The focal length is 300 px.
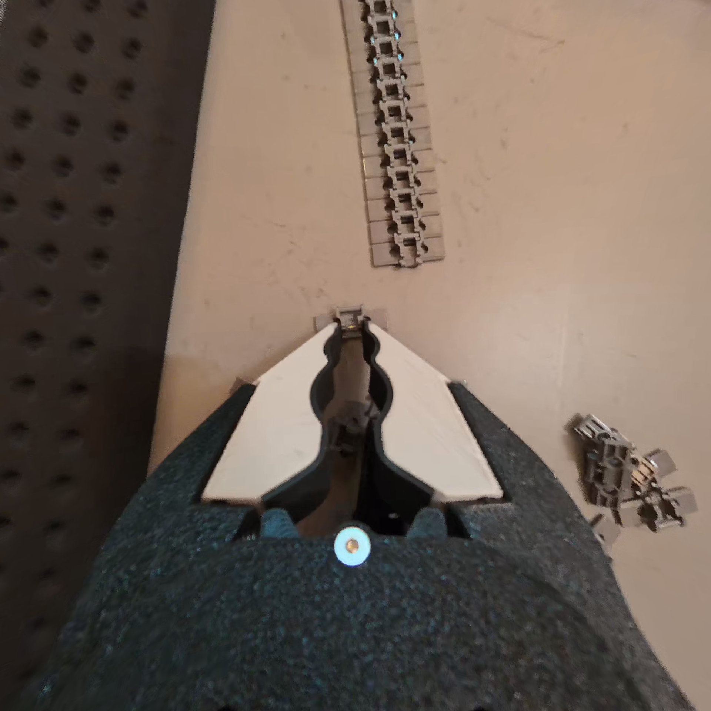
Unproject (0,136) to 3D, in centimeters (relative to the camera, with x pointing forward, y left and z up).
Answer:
(14.7, 17.5, 10.8)

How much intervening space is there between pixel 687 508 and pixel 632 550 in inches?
1.34

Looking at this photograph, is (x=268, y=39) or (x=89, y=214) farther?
(x=268, y=39)

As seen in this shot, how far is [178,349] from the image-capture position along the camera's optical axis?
0.531ft

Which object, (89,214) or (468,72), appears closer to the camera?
(89,214)

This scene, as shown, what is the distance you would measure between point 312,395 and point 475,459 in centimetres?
4.8

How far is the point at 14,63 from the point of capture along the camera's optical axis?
14.9 cm

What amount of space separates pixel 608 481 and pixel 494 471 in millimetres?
123

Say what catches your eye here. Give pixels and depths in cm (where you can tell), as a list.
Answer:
- pale counter (538, 192): 16.2 cm
- black perforated mat (77, 192): 14.6 cm
- grey chain (396, 130)
- single link (350, 317): 16.1 cm

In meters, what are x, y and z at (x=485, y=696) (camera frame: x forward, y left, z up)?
(0.037, -0.016, -0.042)

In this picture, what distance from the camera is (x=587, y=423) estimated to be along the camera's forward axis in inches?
5.85

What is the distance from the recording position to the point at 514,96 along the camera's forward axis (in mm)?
165

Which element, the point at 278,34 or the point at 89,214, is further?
the point at 278,34

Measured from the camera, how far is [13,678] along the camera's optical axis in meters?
0.135

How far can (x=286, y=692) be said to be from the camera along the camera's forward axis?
3.7cm

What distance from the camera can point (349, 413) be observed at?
15.7 centimetres

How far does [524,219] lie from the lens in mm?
161

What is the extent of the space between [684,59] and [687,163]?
2.29 inches
